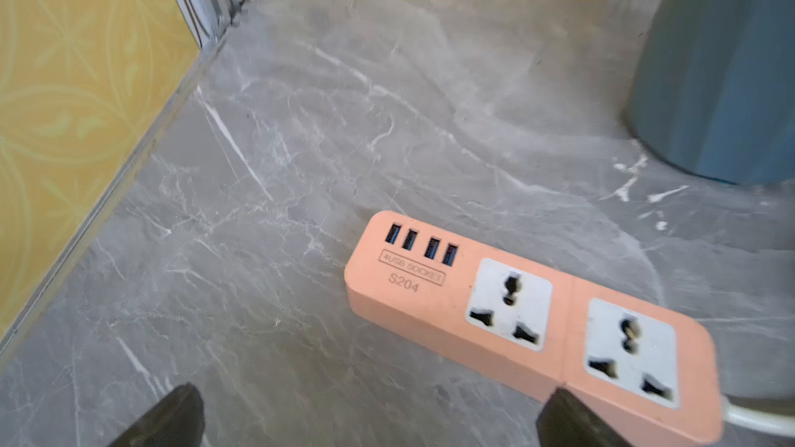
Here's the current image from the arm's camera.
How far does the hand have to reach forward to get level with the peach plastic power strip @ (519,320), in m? 0.058 m.
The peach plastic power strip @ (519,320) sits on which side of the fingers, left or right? Right.
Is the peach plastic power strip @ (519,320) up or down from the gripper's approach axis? Down.
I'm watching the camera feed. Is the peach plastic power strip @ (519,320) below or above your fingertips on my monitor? Above.
